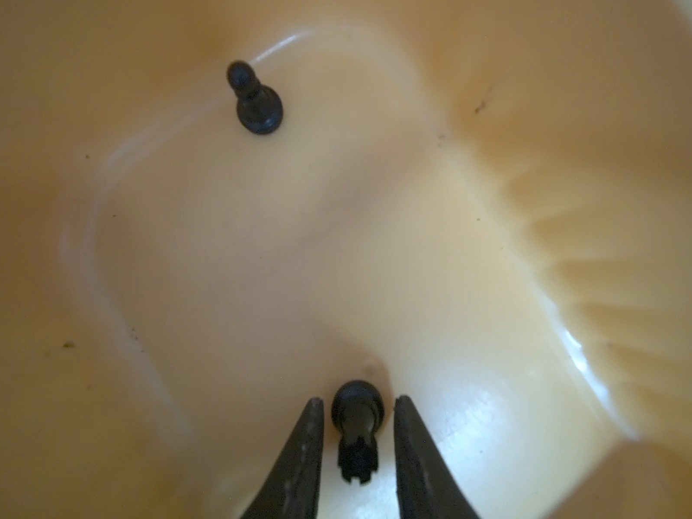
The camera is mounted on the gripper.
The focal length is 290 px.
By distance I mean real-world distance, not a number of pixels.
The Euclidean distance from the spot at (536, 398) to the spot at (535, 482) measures 2.8 cm.
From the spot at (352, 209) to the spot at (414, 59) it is 5.6 cm.
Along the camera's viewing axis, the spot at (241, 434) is 10.4 cm out.
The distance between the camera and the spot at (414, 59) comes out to 10.4 cm.
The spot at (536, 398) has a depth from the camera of 10.8 cm.
